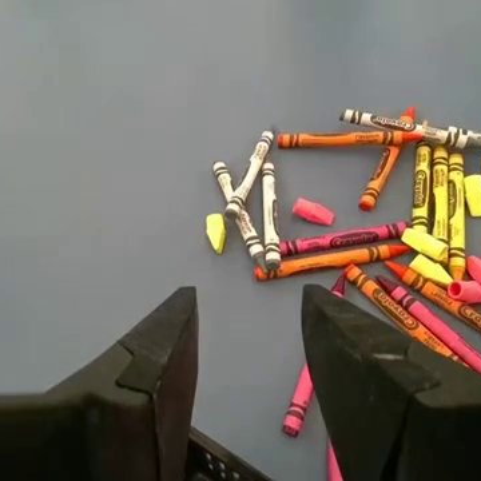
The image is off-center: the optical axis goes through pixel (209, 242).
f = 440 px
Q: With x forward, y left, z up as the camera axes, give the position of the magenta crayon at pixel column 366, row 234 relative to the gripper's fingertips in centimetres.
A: (15.1, -8.6, 2.1)
